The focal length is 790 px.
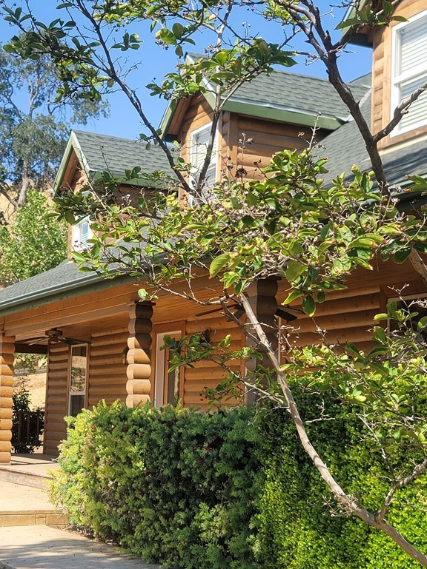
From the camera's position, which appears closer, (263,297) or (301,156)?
(301,156)

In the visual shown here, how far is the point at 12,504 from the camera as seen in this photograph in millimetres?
11998

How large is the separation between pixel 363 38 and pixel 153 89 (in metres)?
5.75

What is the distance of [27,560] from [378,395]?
613 centimetres

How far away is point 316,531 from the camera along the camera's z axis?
6.25 m

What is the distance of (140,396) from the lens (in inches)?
456

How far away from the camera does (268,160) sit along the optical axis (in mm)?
12408

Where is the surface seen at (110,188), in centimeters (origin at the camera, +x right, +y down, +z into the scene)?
(-71, -67, 550)

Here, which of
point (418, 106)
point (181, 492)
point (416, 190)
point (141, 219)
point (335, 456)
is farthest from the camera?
point (418, 106)

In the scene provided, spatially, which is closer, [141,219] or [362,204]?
[362,204]

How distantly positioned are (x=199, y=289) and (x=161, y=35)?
18.0 feet

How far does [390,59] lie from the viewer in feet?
34.5

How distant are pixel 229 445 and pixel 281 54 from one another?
12.6ft

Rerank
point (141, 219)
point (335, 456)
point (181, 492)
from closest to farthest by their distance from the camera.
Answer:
point (141, 219) → point (335, 456) → point (181, 492)

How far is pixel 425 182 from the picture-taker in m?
3.09

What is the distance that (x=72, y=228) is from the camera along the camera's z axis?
1972 centimetres

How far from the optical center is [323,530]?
20.4 ft

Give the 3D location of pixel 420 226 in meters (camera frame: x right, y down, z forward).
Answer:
(0.87, -0.25, 3.32)

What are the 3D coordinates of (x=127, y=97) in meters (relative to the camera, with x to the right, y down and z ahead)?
(-0.67, -1.47, 6.26)

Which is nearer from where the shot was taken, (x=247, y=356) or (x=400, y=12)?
(x=247, y=356)

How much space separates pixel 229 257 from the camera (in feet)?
11.1

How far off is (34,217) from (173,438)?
30.3m

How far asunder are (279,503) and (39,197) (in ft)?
113
